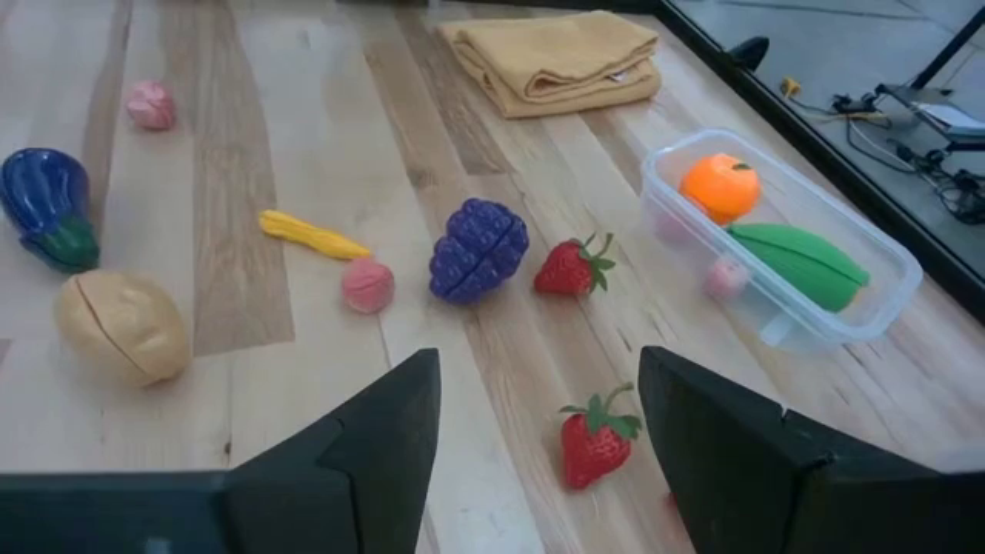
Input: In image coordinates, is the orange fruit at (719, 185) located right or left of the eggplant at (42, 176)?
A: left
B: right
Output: B: right
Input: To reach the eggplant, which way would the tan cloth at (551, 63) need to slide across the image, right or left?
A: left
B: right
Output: A: left
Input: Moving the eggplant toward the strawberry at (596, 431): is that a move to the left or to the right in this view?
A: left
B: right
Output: B: right
